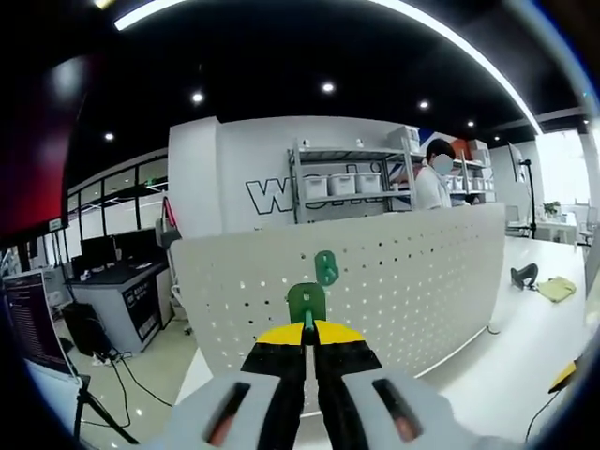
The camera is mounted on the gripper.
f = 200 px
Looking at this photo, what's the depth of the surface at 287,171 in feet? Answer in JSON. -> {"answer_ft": 8.6}
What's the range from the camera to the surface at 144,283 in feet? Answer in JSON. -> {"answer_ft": 4.9}
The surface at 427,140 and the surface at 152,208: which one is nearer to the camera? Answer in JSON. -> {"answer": "surface at 152,208"}
